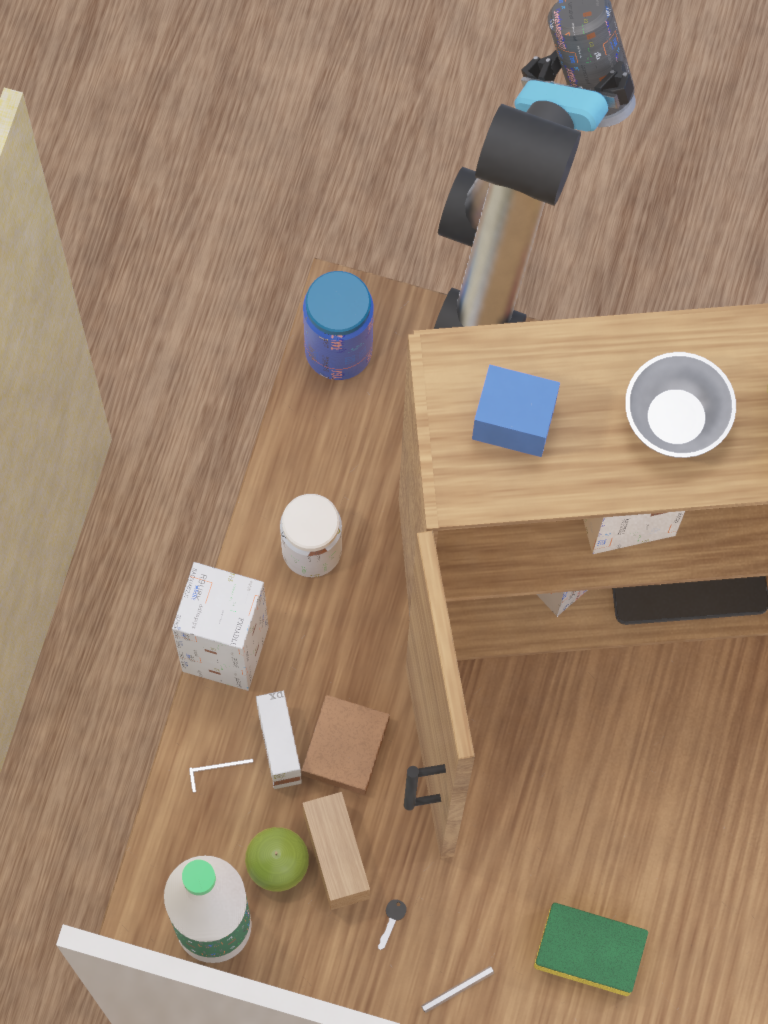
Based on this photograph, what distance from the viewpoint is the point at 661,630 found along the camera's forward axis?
294.0 centimetres

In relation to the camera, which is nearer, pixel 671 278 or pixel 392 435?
pixel 392 435

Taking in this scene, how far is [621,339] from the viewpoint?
2508mm

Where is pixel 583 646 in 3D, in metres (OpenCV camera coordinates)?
(0.205, 0.138, 2.935)

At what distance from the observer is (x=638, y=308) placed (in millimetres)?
4047

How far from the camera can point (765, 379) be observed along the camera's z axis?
98.40 inches

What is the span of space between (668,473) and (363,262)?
1.64 metres

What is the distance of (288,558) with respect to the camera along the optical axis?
292.6 cm

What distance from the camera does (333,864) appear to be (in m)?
2.81

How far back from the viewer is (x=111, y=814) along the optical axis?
3832 millimetres

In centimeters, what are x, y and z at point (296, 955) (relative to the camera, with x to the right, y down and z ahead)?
(-8.7, 44.2, 285.1)

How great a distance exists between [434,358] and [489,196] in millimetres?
278

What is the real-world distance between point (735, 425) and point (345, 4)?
185.1 centimetres

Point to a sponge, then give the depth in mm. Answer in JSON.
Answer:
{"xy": [591, 949], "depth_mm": 2822}

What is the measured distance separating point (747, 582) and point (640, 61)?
141.0cm

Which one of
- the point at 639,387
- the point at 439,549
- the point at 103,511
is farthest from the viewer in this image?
the point at 103,511

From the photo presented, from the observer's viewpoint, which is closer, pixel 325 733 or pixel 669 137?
pixel 325 733

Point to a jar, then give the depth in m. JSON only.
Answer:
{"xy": [589, 47], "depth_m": 2.956}

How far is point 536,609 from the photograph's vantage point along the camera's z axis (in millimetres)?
2945
